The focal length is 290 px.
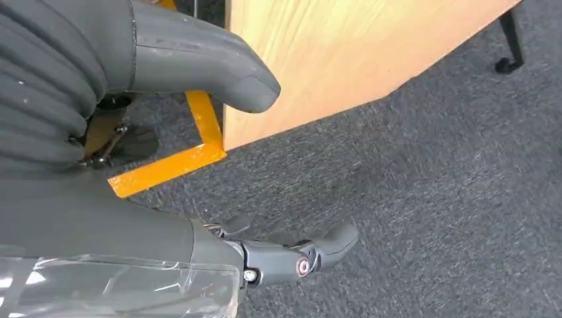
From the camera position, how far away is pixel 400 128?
0.943 m

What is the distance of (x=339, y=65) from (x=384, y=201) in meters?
0.524

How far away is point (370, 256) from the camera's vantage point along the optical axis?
2.805 feet

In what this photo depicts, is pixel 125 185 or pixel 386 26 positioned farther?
pixel 125 185

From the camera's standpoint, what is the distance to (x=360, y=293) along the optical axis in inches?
32.72

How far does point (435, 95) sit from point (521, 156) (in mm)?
386

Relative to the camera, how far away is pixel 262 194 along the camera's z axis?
836 mm

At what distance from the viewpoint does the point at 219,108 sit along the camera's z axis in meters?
0.859

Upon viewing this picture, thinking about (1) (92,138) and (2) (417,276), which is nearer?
(1) (92,138)

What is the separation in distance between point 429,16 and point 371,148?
49.9 centimetres

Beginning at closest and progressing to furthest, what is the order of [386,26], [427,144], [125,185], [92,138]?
[386,26] → [92,138] → [125,185] → [427,144]

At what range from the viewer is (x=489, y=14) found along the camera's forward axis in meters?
0.549

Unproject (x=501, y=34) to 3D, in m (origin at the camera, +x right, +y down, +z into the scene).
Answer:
(0.840, -0.483, 1.082)

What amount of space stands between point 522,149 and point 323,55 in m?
0.980

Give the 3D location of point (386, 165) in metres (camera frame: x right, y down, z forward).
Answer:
(0.336, 0.015, 0.913)

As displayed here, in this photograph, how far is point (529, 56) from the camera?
3.570 ft

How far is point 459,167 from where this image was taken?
95.7 cm

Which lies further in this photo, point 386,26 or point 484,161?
point 484,161

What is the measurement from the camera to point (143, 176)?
0.787 m

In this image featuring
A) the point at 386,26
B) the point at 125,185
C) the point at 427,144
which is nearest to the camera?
the point at 386,26

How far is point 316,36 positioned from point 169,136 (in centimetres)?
57.6

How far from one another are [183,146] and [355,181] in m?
0.526

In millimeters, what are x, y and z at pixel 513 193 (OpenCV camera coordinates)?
(802, 112, 977)
